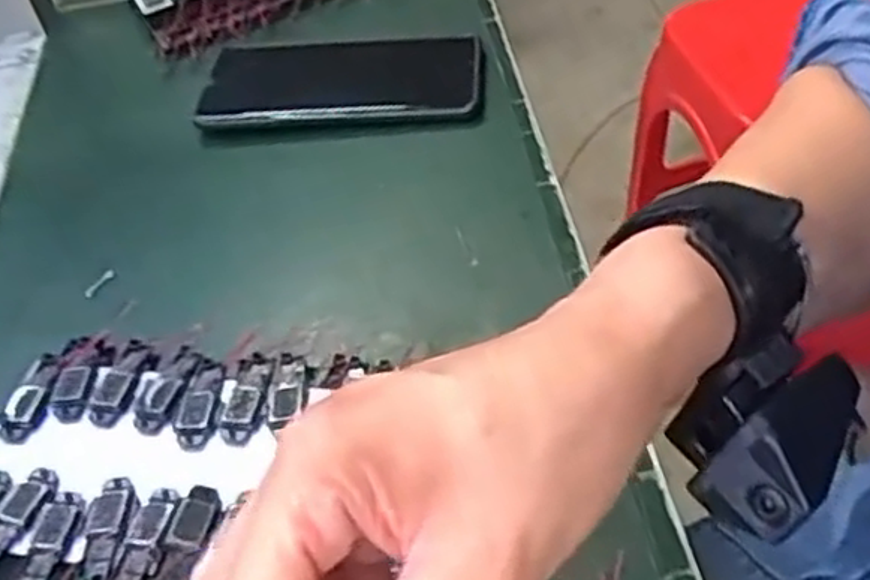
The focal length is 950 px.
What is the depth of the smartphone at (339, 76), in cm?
56.3
